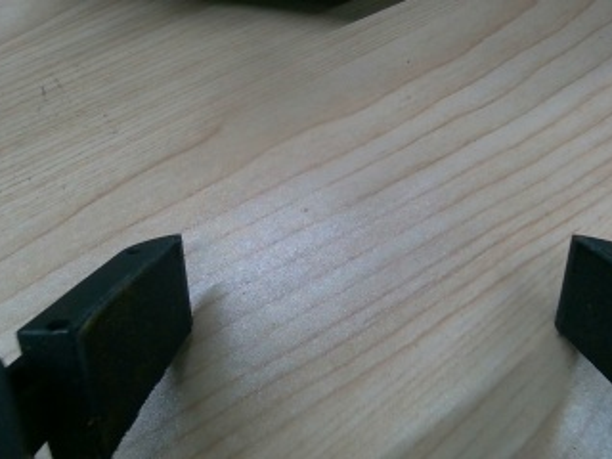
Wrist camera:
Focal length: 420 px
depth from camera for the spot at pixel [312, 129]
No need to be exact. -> Looks like 15 centimeters.
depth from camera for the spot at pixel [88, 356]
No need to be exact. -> Looks like 6 centimeters.
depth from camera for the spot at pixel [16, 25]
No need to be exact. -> Looks like 17 centimeters.
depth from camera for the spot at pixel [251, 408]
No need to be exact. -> Looks like 10 centimeters.
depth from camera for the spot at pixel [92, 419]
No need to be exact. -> Looks like 6 centimeters.
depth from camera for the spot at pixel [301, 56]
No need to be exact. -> Looks like 16 centimeters.
